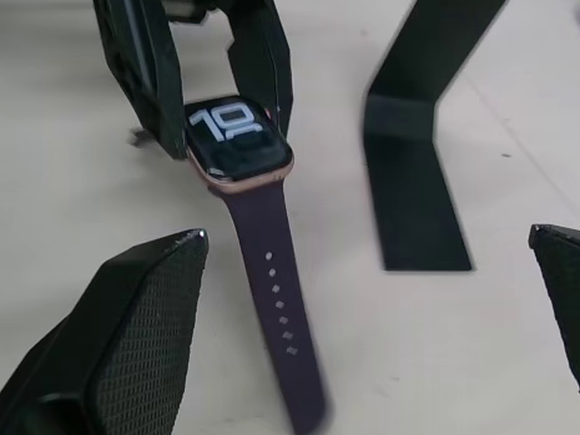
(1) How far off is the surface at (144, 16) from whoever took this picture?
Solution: 15 cm
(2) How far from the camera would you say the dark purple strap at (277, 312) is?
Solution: 17 cm
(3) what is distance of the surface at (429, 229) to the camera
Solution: 27 cm
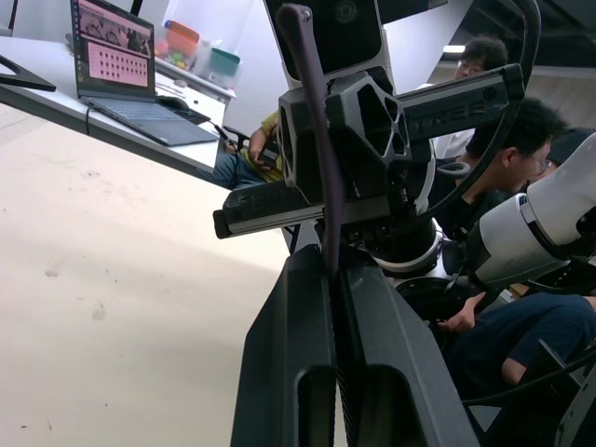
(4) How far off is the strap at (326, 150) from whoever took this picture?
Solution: 7 cm
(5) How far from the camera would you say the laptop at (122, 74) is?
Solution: 90 cm
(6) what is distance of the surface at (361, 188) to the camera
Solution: 8 cm
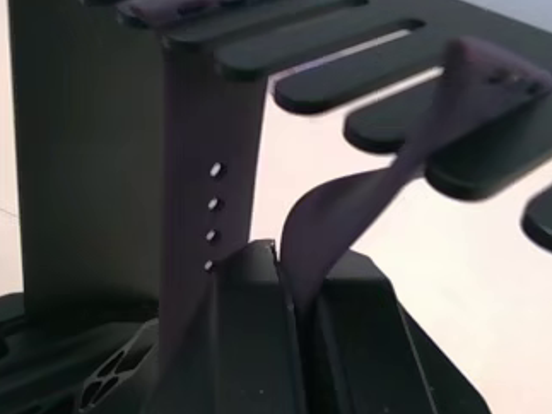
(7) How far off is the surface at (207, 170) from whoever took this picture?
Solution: 10 cm
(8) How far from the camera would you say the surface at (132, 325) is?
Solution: 16 cm
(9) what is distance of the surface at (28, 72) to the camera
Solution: 11 cm
